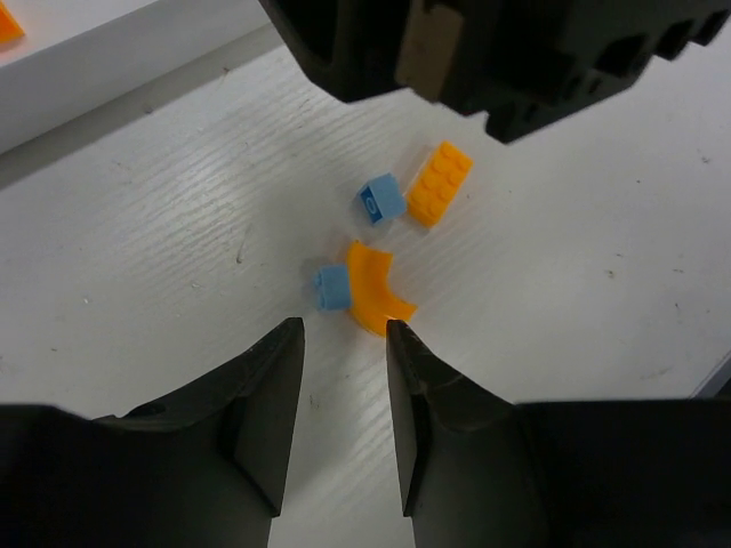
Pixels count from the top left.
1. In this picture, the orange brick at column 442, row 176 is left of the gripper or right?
Right
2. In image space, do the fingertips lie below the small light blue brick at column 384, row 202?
Yes
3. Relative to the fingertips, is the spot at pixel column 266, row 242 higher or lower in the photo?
Higher
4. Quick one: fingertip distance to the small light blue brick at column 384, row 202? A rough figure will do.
5 centimetres
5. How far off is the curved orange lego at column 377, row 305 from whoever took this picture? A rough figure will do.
17 centimetres
